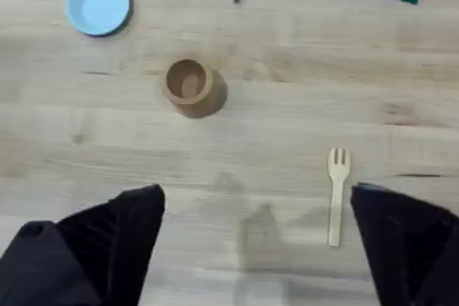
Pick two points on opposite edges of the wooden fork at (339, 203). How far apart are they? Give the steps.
Physical span ~ 11.2 cm
Edge pixels: (339, 148), (339, 245)
Apparent span = 245 - 148 = 97 px
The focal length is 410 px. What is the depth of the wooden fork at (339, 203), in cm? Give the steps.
Distance from the camera = focal length * physical span / apparent span = 410 * 11.2 / 97 = 47.3 cm
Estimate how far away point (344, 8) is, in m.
0.509
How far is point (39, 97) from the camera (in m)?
0.510
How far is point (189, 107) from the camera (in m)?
0.455
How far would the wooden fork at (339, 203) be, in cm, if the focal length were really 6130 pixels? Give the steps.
Distance from the camera = focal length * physical span / apparent span = 6130 * 11.2 / 97 = 707.8 cm
